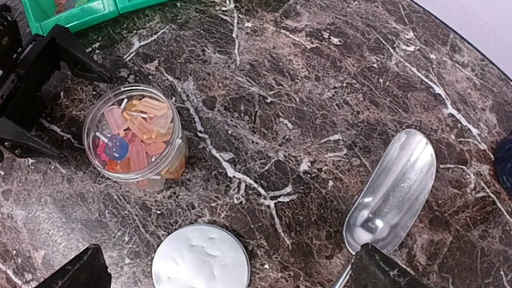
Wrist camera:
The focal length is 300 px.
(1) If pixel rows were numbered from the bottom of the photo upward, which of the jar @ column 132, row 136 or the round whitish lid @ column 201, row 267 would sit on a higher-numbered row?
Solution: the jar
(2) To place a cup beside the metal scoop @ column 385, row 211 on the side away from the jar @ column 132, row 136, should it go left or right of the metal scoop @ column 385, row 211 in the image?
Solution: right
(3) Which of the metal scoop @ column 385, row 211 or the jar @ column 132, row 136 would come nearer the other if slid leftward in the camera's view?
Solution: the metal scoop
